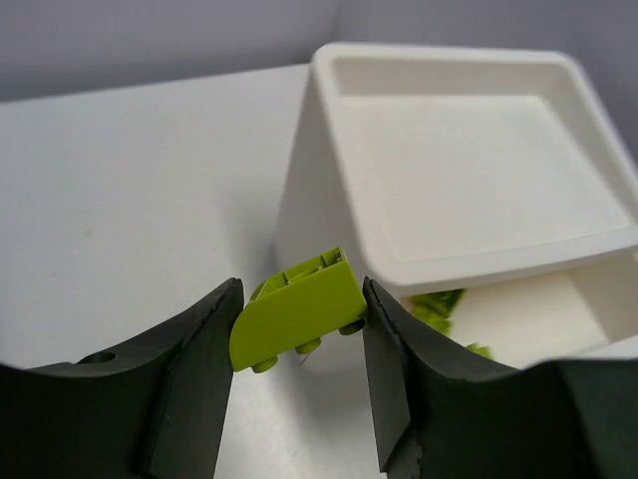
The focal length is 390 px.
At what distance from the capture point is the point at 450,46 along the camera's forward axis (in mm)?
525

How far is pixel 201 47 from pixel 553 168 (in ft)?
1.90

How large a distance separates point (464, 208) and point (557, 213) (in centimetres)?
8.4

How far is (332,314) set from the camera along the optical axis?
0.392 ft

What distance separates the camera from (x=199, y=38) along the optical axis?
0.64 metres

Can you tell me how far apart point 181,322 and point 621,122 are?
448 millimetres

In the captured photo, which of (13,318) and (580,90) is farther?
(13,318)

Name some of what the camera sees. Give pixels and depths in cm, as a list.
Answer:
- yellow-green brick (297, 315): 11.9 cm
- open top drawer (543, 309): 35.6 cm

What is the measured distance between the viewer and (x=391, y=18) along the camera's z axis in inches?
24.00

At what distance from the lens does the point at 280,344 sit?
0.12 meters

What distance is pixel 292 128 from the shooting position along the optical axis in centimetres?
63.6

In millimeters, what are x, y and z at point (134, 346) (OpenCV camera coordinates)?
(-40, 22, 83)

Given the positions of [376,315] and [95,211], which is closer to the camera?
[376,315]

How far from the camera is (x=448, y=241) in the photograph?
27.2cm

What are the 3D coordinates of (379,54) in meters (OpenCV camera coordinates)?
(0.048, -0.152, 0.308)

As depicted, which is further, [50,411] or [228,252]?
[228,252]

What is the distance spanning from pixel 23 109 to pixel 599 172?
710 mm

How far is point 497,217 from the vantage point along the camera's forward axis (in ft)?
0.97
